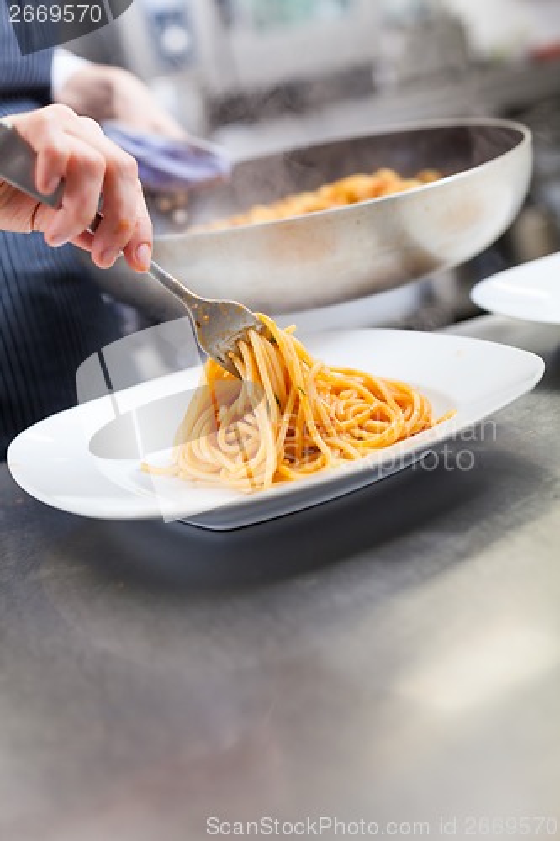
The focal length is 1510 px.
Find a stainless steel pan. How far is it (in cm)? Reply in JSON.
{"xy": [359, 227], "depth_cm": 102.3}
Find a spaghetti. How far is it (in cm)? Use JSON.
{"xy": [286, 416], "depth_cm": 92.7}
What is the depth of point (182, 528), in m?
0.883
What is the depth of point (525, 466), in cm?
87.5
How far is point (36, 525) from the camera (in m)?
0.931
